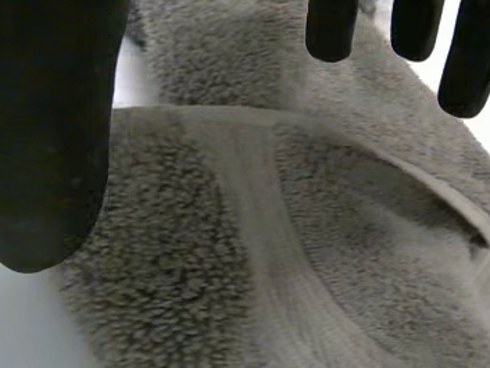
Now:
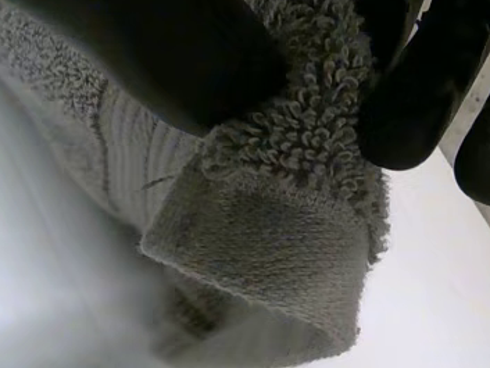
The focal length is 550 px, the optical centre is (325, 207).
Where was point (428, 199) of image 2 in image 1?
out of view
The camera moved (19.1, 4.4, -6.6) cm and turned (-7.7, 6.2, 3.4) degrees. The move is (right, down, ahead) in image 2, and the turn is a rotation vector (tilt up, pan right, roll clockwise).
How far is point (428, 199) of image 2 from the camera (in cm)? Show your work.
In image 1: out of view, so can't triangulate
Estimated depth ≈ 65.1 cm
